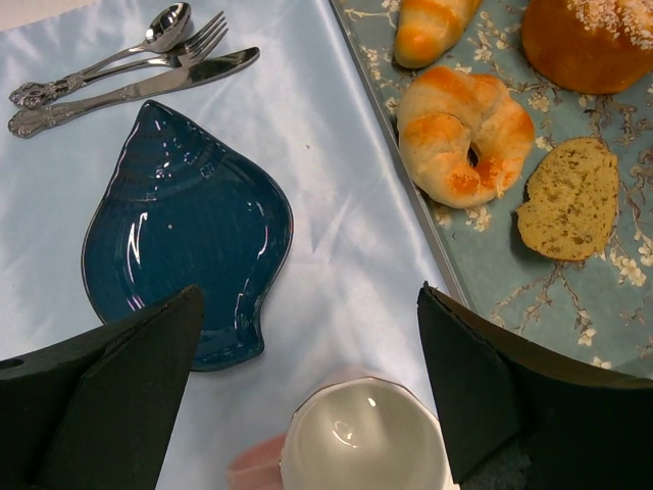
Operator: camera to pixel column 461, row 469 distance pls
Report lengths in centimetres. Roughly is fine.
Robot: 10 cm
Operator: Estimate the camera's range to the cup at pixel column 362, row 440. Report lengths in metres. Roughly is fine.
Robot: 0.29 m
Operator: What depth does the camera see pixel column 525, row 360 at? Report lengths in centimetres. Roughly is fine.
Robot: 8 cm
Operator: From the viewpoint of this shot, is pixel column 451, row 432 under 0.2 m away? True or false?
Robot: True
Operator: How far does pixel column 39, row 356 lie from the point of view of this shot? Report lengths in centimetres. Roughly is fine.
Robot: 8 cm
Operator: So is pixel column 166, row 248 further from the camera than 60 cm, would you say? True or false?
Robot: False
